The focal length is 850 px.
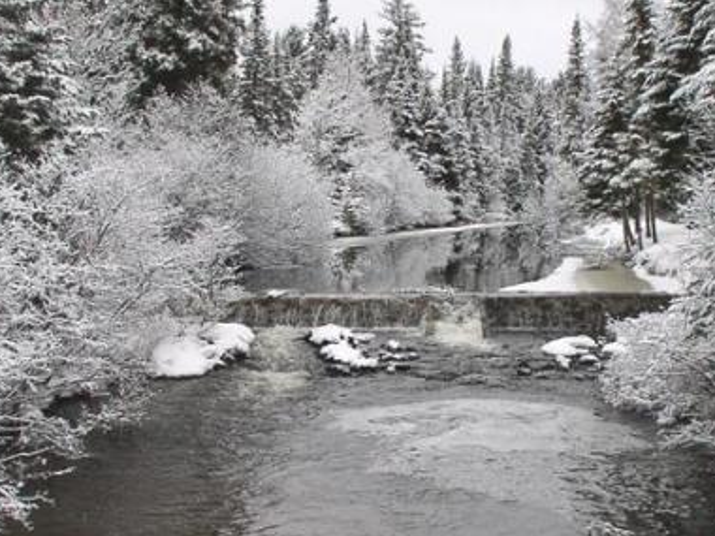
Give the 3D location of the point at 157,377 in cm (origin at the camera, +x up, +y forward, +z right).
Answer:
(-249, 1949, -456)

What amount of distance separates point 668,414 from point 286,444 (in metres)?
7.11

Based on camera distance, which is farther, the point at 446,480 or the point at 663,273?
the point at 663,273

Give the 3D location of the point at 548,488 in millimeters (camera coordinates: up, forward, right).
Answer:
(-3456, 13174, 3000)

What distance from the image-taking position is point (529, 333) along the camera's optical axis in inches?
991

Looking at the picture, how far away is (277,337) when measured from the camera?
2378 cm

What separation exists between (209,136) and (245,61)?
26.9m

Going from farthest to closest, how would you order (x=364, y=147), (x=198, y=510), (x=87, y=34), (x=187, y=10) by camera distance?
(x=364, y=147), (x=87, y=34), (x=187, y=10), (x=198, y=510)

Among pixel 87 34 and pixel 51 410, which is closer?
pixel 51 410

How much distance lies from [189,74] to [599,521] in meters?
24.3

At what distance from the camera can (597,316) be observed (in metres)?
25.2

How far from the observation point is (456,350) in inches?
908

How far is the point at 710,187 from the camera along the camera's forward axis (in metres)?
13.9

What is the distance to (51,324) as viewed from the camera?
44.8 feet

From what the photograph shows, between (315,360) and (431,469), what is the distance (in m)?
8.21

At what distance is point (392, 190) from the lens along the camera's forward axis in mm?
57999

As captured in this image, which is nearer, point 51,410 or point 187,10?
point 51,410

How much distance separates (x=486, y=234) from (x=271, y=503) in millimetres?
53128

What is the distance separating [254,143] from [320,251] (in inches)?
244

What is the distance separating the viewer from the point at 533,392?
62.1 feet

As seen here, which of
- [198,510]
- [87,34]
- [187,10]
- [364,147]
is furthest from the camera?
[364,147]

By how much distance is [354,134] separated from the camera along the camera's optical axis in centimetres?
5578

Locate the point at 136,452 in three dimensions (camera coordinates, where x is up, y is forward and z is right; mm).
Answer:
(-3160, 14634, -3781)
